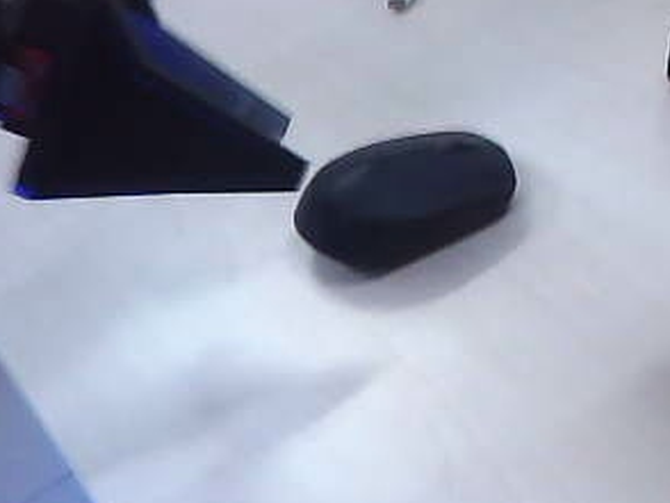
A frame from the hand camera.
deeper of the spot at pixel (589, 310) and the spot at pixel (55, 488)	spot at pixel (55, 488)
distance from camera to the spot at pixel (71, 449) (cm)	40.9
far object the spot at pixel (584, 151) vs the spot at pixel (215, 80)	spot at pixel (584, 151)
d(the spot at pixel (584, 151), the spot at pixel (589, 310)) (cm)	10.4
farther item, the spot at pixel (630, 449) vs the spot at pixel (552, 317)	spot at pixel (552, 317)
